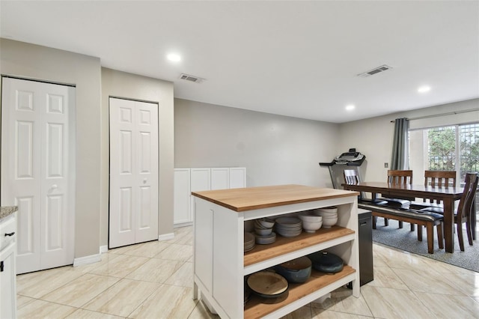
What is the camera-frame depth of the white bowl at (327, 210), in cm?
177.2
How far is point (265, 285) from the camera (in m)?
1.472
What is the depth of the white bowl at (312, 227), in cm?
166.4
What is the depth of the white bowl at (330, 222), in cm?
177.0
